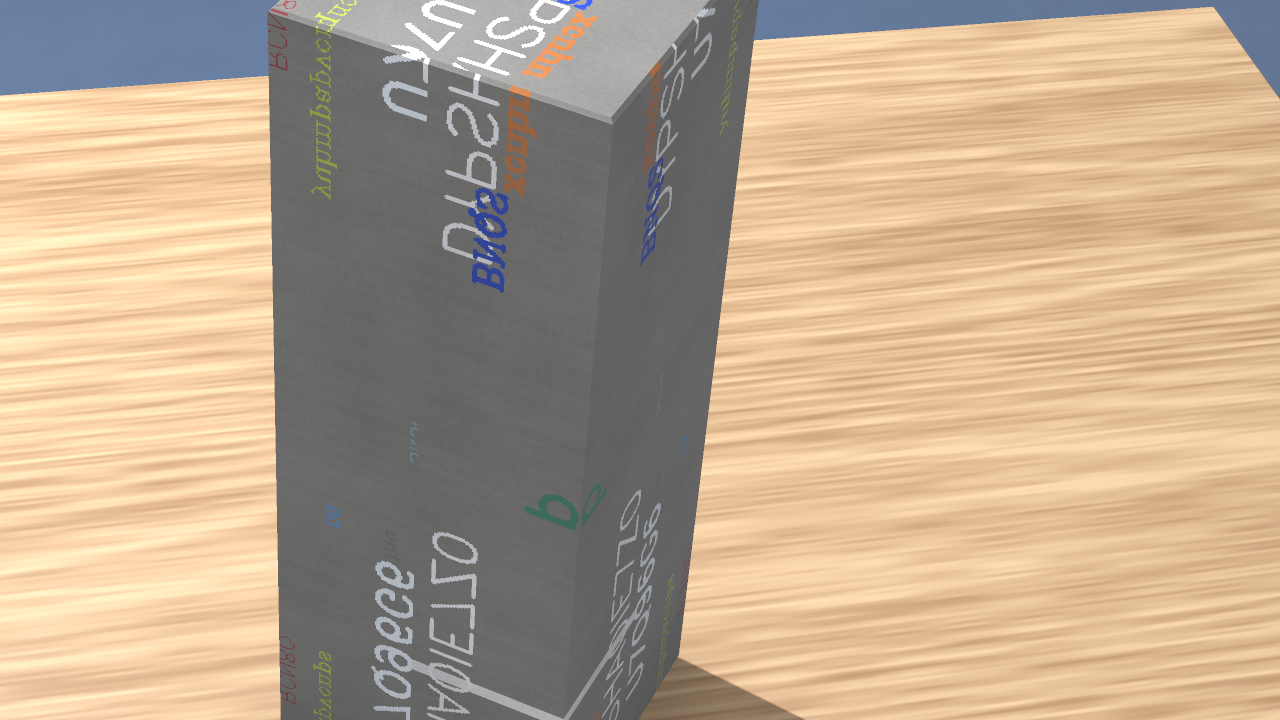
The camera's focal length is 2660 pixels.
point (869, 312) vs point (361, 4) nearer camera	Point (361, 4).
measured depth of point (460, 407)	53.3 cm.
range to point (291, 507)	57.3 cm.
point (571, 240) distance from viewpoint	49.5 cm.
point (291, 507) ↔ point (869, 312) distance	24.5 cm.
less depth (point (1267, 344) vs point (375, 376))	Point (375, 376).
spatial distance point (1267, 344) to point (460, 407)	32.2 cm.
